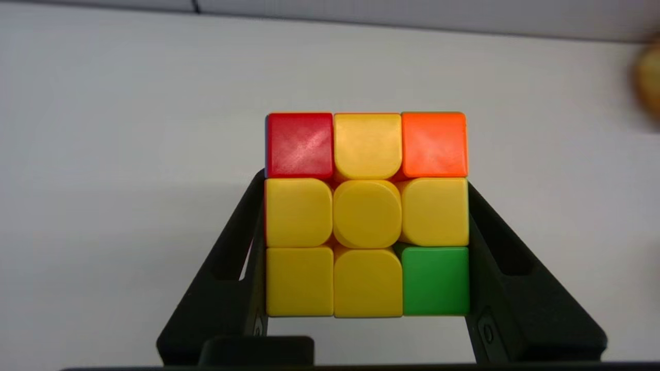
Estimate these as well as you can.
**Which object lies further away from the lens, the surface at <114, 304> or the surface at <308, 30>?**
My answer is the surface at <308, 30>.

**distance from camera to the surface at <577, 45>? [metres]**
It's 0.273 m away.

**Determine whether the surface at <306, 26> or the surface at <196, 195> is closer to the camera.**
The surface at <196, 195> is nearer.

**how far away is the surface at <349, 27> from the camera in this shot
[metres]**
Around 0.252 m.

**Please determine how far apart the surface at <349, 27> and the surface at <114, 304> are. [metres]**
About 0.247 m, straight-line.

**Find the distance between the surface at <508, 172> and the camera. [metres]**
0.243 m or so.

